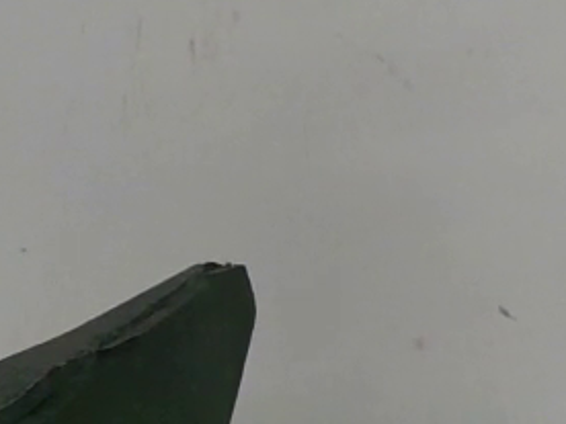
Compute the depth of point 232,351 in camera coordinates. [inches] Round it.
6 in.
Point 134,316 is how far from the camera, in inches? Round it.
5 in.
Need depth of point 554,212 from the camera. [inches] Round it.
14 in.
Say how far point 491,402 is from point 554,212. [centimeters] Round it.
8 cm.
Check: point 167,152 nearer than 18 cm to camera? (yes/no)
No.
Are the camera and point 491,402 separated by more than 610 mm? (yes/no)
No.
